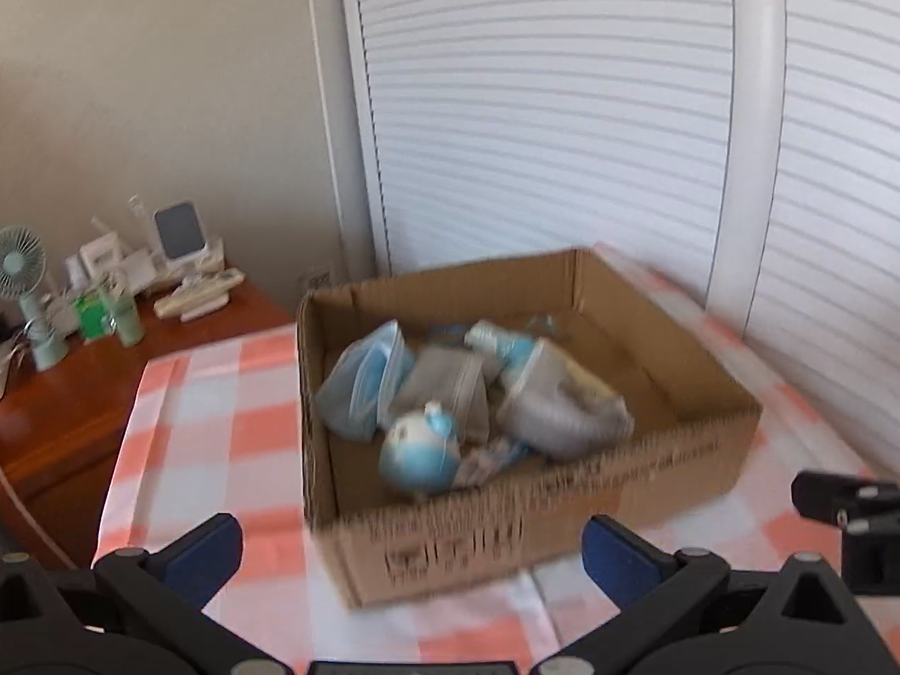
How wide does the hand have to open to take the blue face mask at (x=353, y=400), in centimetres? I'd estimate 4.4 cm.
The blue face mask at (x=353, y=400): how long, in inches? It comes to about 3.1 in.
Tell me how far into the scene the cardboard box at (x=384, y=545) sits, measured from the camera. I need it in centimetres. 22.8 cm, roughly.
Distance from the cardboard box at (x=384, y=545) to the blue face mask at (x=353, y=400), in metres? About 0.121 m, straight-line.
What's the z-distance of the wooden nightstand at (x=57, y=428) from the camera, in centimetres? Around 51.0 cm.
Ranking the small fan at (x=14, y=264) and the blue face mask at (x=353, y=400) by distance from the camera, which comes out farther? The small fan, by depth.
